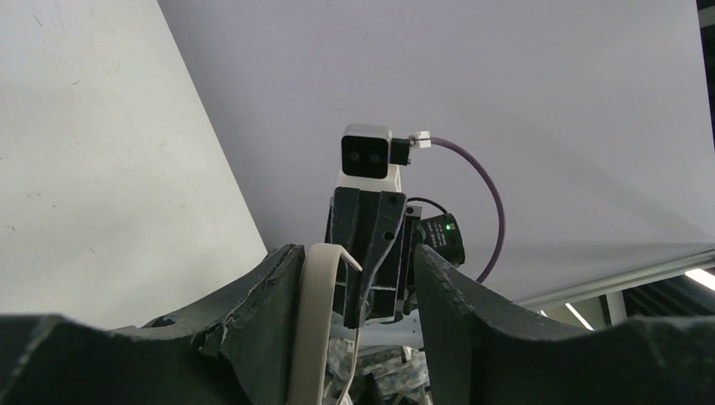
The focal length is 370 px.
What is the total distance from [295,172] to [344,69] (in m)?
0.227

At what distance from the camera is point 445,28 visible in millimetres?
672

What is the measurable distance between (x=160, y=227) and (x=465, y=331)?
48.0cm

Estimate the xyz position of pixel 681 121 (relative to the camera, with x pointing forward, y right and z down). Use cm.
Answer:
(69.8, 61.6, -16.3)

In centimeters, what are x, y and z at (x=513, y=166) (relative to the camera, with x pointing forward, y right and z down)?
(73.7, 30.2, -8.0)

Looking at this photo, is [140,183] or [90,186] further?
[140,183]

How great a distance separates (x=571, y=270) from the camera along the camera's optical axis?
795 mm

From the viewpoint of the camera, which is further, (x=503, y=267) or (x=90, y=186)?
(x=503, y=267)

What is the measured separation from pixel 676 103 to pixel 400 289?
2.436 ft

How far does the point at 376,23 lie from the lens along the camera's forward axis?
67.5 cm

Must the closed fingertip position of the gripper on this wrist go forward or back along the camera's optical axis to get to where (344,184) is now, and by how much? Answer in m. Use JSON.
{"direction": "forward", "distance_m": 0.171}

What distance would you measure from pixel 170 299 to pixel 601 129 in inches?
31.24

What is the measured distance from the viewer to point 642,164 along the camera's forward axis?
72.3 cm

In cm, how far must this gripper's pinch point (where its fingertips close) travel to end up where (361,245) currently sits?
12.7

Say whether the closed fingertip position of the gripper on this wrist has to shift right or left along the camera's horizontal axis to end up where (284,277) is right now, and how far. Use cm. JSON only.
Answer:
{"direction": "left", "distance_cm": 2.2}

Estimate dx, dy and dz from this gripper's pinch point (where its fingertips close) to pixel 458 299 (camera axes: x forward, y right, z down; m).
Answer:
(-0.061, 0.024, 0.004)

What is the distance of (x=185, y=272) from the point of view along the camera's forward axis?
489 millimetres

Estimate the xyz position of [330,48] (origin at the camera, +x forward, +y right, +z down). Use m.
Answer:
(0.690, -0.063, -0.298)

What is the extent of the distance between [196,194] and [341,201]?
14.37 inches

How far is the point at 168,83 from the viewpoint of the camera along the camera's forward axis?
0.584m

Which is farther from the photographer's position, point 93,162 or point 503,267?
point 503,267

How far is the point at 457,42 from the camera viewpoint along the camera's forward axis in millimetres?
677

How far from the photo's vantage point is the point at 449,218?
378 millimetres

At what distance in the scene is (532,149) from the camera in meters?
0.725

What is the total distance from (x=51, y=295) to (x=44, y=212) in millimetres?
75

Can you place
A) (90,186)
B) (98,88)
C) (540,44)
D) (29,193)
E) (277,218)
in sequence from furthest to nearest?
(277,218)
(540,44)
(98,88)
(90,186)
(29,193)

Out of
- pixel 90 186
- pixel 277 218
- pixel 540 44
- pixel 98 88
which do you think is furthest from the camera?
pixel 277 218
